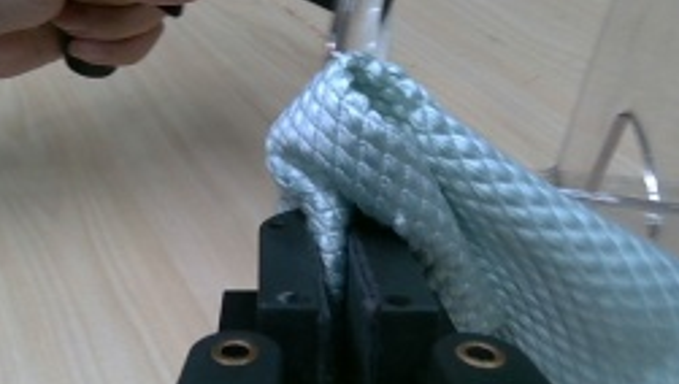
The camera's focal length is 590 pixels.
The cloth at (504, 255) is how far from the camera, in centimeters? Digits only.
9.6
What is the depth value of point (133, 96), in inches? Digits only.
13.5
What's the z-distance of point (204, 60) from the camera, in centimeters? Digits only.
36.9
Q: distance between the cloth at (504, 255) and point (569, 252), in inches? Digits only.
0.4
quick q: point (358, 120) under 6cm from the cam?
nope
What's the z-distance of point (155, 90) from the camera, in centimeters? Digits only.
34.5
